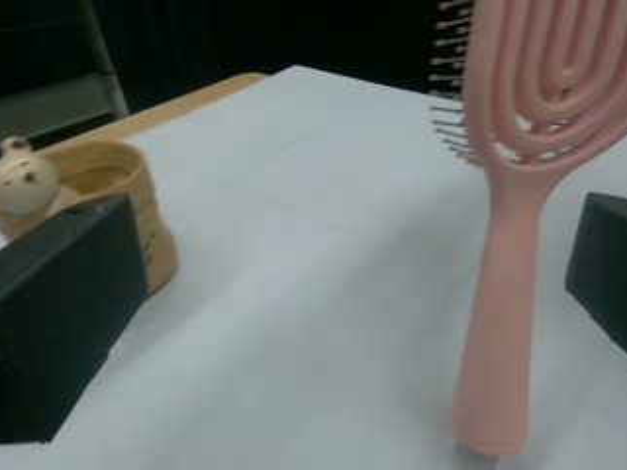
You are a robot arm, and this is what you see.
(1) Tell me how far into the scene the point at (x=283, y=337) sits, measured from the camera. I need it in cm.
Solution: 23 centimetres
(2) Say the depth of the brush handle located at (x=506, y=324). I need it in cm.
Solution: 15 centimetres
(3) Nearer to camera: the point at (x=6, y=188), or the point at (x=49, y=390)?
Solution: The point at (x=49, y=390)
